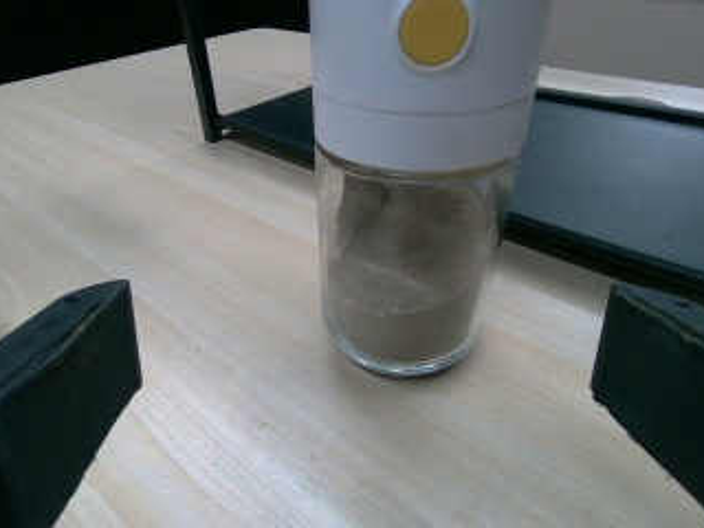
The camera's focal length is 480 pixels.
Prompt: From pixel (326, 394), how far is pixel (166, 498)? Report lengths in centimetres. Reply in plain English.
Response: ~6.7 cm

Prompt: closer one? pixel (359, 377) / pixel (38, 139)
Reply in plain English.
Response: Pixel (359, 377) is closest.

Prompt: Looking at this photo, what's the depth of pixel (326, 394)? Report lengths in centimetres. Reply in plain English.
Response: 18.7 cm from the camera.

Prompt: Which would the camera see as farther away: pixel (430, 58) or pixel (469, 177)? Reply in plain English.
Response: Farther: pixel (469, 177)

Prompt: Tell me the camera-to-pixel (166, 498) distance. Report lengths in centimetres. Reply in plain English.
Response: Maybe 15.1 cm.

